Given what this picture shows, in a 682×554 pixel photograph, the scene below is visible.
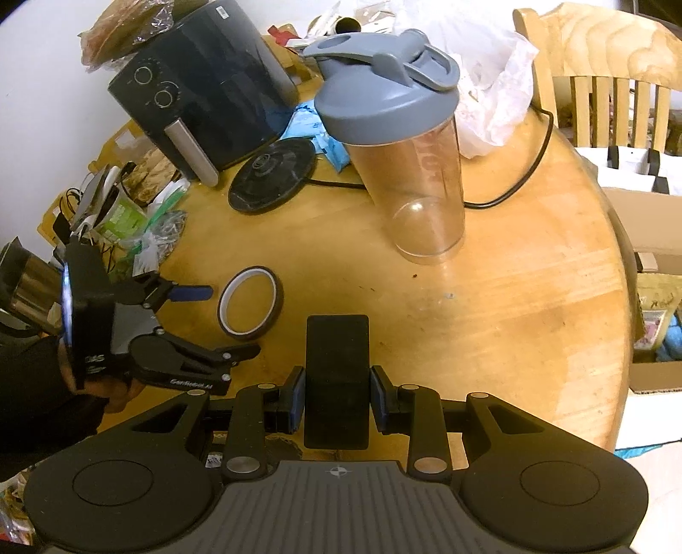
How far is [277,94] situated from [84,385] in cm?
51.2

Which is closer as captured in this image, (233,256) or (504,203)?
(504,203)

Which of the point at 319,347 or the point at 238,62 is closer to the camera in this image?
the point at 319,347

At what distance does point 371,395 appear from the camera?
125mm

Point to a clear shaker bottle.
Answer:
[409,171]

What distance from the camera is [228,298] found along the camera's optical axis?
0.374m

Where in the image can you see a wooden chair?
(605,77)

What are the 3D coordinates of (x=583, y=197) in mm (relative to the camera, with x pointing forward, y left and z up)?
(251, -260, 105)

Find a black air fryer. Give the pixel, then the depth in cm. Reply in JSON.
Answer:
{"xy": [205, 85], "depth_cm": 38.0}

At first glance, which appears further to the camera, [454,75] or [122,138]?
[122,138]

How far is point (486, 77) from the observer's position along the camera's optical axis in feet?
1.012

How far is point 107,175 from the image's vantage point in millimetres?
491

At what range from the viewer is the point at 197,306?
39.7 cm

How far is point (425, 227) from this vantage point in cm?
24.7

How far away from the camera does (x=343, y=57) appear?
0.493 ft

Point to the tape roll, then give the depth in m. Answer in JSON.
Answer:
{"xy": [250, 304], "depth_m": 0.359}

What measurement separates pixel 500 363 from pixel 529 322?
43 millimetres

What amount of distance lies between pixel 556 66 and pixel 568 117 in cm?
13.0

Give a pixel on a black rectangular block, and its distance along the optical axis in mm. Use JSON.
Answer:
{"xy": [338, 379], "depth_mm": 133}

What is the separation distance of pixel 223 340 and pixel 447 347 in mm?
243

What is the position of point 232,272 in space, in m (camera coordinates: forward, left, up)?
(0.397, 0.135, 0.032)

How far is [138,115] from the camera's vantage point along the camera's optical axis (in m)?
0.402
